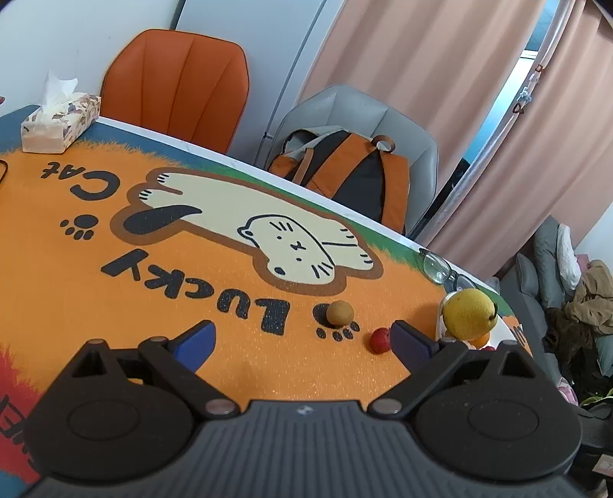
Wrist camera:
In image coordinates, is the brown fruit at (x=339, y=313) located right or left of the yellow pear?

left

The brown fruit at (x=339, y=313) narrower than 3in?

yes

